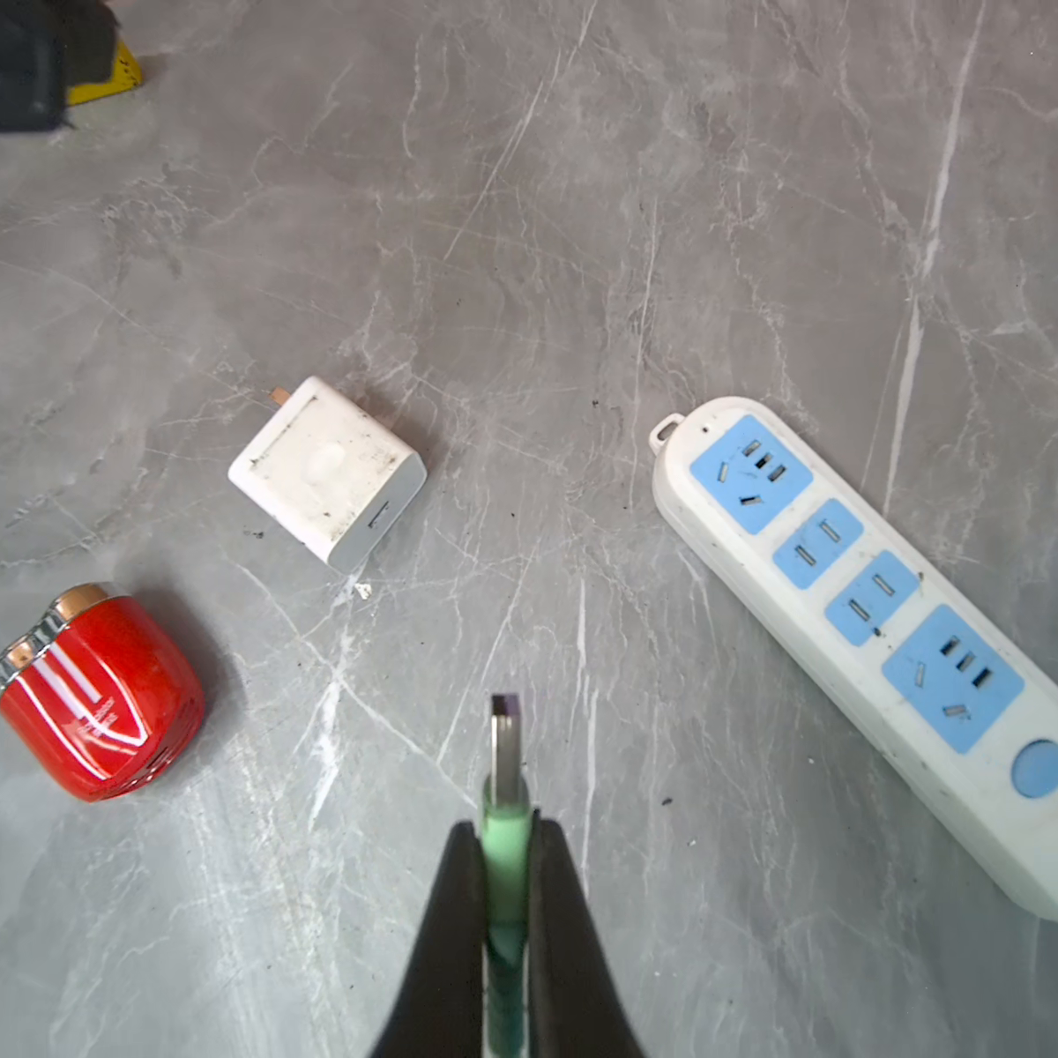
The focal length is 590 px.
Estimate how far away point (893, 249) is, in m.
0.278
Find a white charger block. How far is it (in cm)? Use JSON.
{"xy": [329, 472], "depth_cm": 23.1}
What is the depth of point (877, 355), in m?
0.263
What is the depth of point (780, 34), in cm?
32.2
